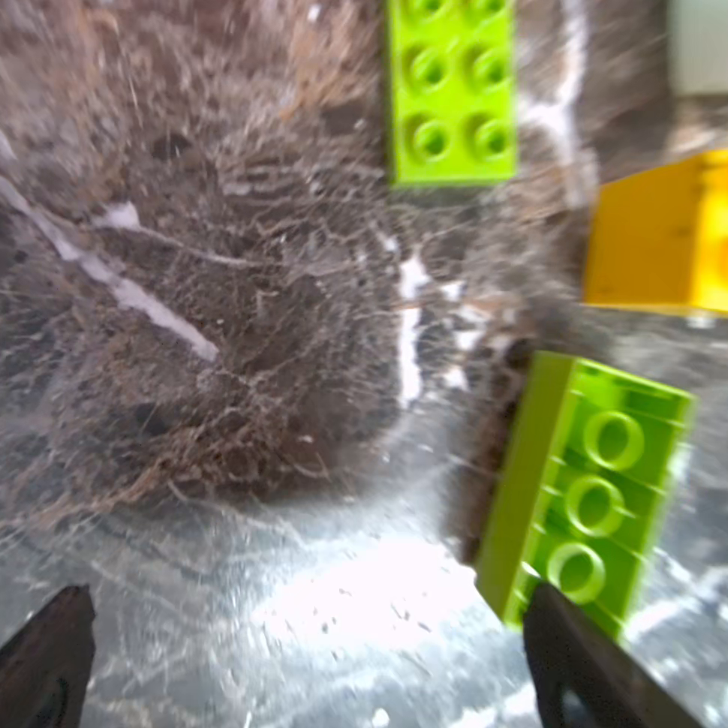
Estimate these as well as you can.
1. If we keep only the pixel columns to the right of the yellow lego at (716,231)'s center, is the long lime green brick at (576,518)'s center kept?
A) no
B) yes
A)
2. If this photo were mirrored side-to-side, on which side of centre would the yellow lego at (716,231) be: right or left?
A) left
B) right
A)
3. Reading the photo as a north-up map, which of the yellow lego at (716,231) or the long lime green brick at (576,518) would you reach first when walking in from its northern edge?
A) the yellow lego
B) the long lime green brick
A)
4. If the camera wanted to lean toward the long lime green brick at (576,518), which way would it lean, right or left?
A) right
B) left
A)
